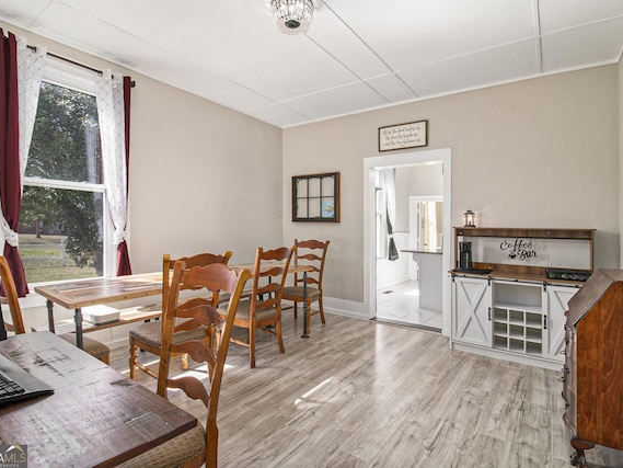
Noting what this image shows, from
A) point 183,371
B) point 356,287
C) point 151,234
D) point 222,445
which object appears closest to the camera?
point 222,445

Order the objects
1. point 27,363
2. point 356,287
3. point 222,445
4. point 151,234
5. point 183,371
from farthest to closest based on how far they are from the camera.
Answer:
point 356,287, point 151,234, point 183,371, point 222,445, point 27,363

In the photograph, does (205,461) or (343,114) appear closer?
(205,461)

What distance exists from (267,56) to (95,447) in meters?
3.21

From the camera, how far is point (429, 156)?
4118 millimetres

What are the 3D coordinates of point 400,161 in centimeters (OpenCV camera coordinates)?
(111, -91, 436)

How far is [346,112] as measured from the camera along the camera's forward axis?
15.5 ft

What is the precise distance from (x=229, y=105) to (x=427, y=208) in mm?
5188

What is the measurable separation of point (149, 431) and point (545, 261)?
12.4 ft

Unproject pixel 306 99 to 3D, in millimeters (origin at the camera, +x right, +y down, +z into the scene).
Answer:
(-69, -1652, 4249)

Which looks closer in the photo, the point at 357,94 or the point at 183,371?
the point at 183,371

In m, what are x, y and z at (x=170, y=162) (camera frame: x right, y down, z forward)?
(-1.55, -0.78, 3.78)

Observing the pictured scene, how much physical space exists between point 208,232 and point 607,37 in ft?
13.8

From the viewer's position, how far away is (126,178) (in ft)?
10.8

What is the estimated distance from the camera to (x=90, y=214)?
323cm

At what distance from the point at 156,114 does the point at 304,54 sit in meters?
1.70

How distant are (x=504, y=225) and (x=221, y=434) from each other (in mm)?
3283

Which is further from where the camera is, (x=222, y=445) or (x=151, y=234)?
(x=151, y=234)

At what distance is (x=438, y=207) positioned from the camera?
785cm

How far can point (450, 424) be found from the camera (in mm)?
2212

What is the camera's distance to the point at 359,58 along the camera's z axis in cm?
322

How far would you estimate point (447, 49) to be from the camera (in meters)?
3.06

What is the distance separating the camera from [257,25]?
2688 millimetres
